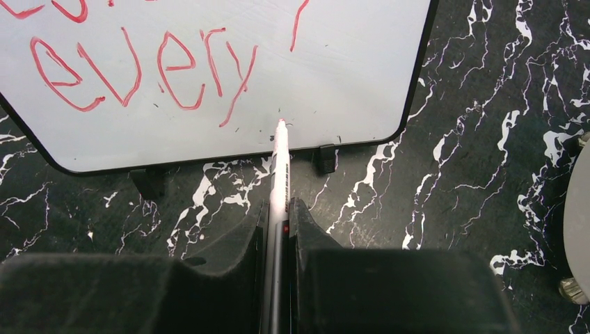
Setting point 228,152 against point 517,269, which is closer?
point 228,152

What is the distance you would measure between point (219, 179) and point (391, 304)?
0.875 feet

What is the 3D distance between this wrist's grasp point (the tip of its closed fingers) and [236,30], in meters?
0.124

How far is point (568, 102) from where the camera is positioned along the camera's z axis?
33.1 centimetres

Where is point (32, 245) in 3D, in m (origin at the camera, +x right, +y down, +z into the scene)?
(-0.231, 0.066, 0.261)

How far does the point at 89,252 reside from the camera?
26.4 cm

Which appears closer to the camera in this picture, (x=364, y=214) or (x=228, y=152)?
(x=228, y=152)

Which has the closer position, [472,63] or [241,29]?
[241,29]

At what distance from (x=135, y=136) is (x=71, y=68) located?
6.0cm

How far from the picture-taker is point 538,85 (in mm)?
332

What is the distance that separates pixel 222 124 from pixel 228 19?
7.8 centimetres

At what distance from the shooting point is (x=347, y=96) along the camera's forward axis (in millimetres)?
243

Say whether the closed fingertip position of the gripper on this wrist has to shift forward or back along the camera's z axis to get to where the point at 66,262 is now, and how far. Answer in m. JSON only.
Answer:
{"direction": "back", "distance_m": 0.115}

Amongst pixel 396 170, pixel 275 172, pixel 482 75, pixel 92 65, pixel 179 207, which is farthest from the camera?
pixel 482 75

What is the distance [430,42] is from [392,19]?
15.2 centimetres

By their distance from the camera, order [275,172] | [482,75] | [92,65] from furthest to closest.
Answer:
[482,75] → [92,65] → [275,172]

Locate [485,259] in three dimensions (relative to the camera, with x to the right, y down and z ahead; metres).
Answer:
(0.185, 0.087, 0.289)

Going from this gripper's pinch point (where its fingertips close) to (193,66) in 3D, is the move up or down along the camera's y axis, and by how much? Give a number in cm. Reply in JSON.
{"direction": "up", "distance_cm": 9.0}

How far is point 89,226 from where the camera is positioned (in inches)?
10.54

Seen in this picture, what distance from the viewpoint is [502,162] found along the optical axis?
1.019 ft

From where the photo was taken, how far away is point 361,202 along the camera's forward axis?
29.1cm

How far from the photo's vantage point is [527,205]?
303 mm

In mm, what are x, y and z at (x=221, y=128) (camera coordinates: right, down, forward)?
(-59, -34, 242)

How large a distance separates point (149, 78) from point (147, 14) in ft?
0.137

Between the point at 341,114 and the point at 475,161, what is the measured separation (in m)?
0.161

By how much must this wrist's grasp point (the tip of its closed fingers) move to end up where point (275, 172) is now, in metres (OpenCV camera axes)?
(-0.003, -0.016, 0.006)

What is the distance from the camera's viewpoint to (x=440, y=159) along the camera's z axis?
0.306 meters
